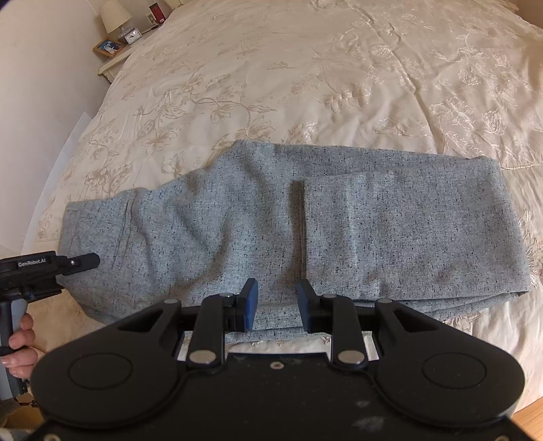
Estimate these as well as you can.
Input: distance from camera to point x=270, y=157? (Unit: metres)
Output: about 0.320 metres
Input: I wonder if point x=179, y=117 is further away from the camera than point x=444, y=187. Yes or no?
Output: yes
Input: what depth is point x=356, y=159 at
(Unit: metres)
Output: about 0.299 metres
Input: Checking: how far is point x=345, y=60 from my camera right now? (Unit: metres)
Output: about 0.401 metres
